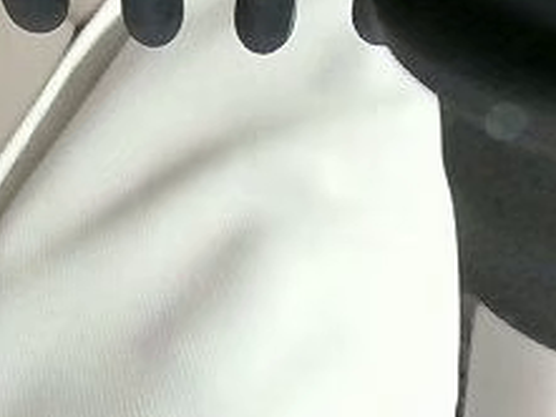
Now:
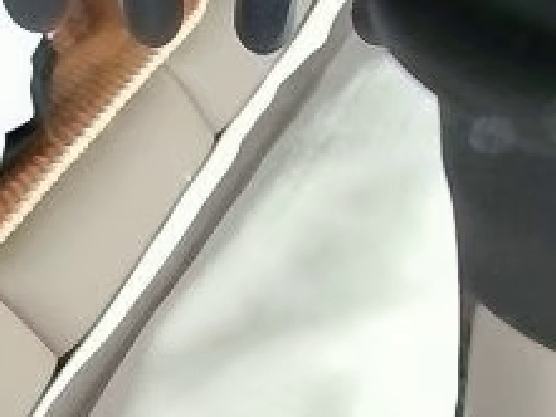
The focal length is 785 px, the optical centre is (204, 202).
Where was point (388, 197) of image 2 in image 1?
out of view
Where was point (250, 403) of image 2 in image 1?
hidden
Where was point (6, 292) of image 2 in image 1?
out of view
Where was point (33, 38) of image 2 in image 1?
out of view
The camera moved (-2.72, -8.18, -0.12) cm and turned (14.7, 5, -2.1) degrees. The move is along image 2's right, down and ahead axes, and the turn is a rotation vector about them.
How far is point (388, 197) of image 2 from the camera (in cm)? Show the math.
In image 1: out of view, so can't triangulate
Estimated depth ≈ 52.0 cm
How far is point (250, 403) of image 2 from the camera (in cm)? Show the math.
In image 1: hidden, so can't triangulate
Estimated depth ≈ 42.2 cm
